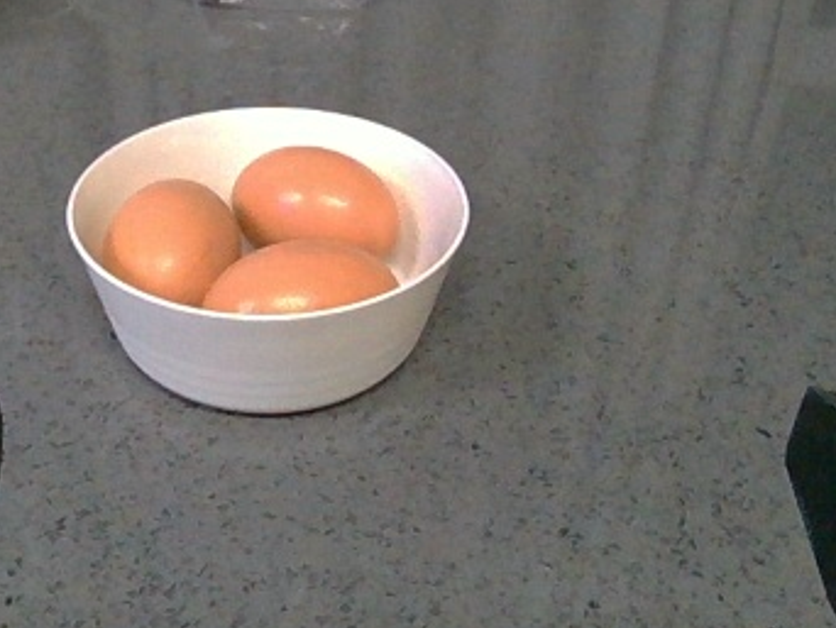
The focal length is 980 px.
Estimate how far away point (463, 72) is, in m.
0.495
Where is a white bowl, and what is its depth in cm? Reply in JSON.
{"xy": [218, 357], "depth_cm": 25.5}
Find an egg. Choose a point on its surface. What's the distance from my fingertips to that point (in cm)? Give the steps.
Where the fingertips would meet: at (376, 416), depth ≈ 10.0 cm
Egg: at (289, 277), depth ≈ 26.2 cm
Forward = object depth - fingertip depth = 26.2 - 10.0 = 16.2 cm
Right of the fingertips ≈ -1.1 cm
Down from the fingertips ≈ -0.1 cm
Straight-line distance = sqrt(forward^2 + right^2 + down^2) = sqrt(16.2^2 + (-1.1)^2 + (-0.1)^2) = 16.2 cm
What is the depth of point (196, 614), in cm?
22.2
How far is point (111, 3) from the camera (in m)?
0.575
